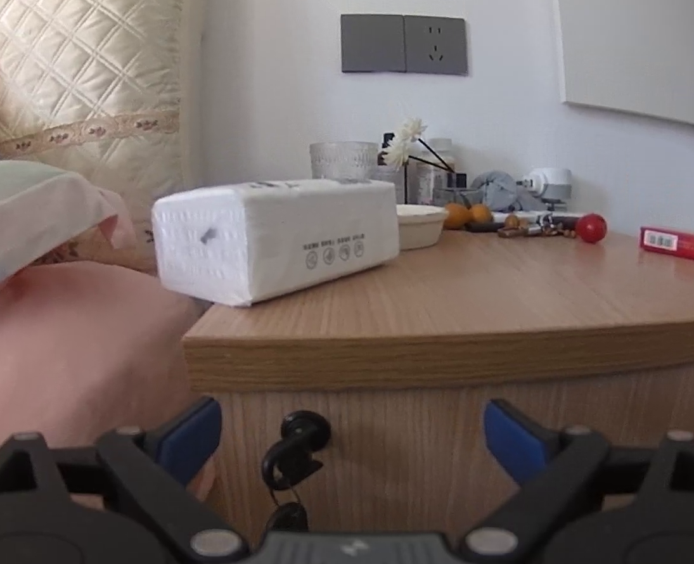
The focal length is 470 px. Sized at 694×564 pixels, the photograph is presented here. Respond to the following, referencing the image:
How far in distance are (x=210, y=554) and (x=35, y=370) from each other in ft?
0.782

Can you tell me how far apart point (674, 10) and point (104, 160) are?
84.7 cm

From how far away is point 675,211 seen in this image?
627 mm

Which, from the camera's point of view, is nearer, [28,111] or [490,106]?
[28,111]

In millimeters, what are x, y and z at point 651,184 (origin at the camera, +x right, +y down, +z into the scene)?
(478, -157, 617)

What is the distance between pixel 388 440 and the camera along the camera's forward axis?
0.676 ft

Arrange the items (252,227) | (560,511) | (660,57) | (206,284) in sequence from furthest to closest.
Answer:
(660,57)
(206,284)
(252,227)
(560,511)

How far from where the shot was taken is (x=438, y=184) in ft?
1.815

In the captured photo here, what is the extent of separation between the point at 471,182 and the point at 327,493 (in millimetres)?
501

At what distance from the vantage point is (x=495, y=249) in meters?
0.381

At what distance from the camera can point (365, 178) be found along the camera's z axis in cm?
51.1

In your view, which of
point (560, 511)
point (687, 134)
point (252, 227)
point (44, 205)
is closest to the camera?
point (560, 511)

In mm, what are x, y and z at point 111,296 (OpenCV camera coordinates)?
(-200, 11, 365)

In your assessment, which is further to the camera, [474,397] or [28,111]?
[28,111]

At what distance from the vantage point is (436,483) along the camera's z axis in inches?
8.34

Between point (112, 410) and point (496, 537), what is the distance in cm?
27.9

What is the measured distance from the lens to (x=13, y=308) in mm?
269

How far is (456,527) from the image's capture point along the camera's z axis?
218 mm

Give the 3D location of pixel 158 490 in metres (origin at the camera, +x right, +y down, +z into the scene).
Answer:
(-0.033, 0.036, 0.072)

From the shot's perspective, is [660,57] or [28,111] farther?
[660,57]

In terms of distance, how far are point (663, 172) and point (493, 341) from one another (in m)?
0.647

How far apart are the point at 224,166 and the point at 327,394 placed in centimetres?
47.9

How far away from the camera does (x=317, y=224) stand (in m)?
0.251
